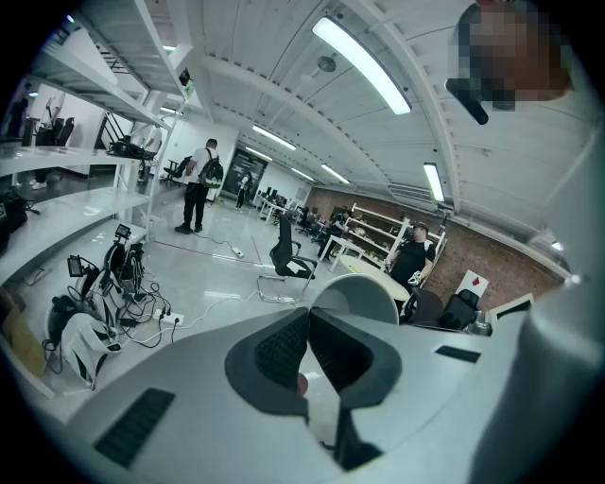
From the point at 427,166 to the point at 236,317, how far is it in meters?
3.174

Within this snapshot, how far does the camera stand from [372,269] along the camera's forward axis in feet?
5.718

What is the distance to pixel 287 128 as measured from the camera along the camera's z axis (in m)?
3.264

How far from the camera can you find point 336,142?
308.1cm

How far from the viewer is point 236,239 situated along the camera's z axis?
9.182 ft

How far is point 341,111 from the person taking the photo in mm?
1973

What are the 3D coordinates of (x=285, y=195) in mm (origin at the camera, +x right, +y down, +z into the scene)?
(-804, -1856, 5854)

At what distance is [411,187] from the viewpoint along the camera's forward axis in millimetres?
3250

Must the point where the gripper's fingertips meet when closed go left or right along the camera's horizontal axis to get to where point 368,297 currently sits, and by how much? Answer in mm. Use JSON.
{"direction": "right", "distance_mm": 51}

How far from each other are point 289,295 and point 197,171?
236.0 centimetres

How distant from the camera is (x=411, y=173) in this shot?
274.3 centimetres

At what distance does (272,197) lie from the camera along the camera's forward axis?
5.356 meters

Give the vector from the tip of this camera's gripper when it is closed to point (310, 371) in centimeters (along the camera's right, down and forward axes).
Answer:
(3.8, 104.0, 81.5)

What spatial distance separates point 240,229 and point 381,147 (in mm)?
3834

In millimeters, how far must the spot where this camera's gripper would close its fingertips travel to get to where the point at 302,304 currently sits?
1852

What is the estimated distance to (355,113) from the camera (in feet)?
6.198

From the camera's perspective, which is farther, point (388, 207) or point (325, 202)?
point (325, 202)

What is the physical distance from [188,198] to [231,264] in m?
1.310

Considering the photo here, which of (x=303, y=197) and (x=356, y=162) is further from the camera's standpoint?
(x=303, y=197)

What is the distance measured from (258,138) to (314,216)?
3.795 metres

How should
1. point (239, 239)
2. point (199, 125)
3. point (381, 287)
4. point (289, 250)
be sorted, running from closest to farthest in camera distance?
point (381, 287)
point (289, 250)
point (239, 239)
point (199, 125)

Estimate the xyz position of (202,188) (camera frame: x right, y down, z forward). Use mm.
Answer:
(-1733, -856, 2041)

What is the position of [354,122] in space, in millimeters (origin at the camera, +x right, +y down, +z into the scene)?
(917, -2184, 2147)

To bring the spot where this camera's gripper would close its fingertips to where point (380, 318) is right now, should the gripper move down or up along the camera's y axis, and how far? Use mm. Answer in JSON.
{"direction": "down", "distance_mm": 23}

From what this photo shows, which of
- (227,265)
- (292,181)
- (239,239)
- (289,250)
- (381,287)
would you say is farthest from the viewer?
(292,181)

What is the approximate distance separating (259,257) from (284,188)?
13.144ft

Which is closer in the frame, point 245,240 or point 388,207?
point 245,240
